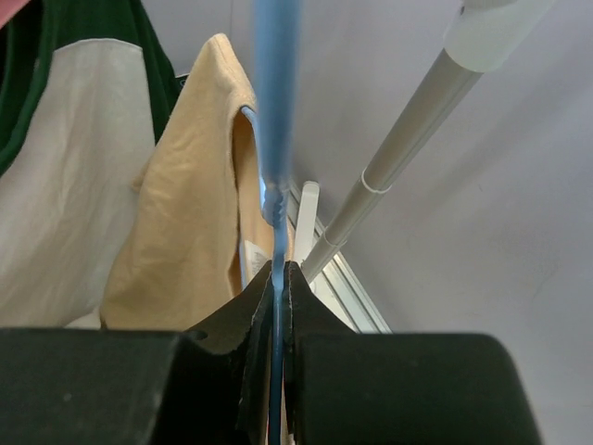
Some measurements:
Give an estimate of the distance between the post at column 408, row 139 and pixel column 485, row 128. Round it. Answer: about 7 in
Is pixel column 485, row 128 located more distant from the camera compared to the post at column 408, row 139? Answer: yes
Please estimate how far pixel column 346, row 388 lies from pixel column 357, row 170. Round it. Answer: about 20 in
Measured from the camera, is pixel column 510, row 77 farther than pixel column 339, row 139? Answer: no
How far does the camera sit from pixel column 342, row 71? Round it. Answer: about 18 in
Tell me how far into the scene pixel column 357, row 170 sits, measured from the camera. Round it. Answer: about 21 in
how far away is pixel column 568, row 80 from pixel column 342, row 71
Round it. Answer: about 10 in
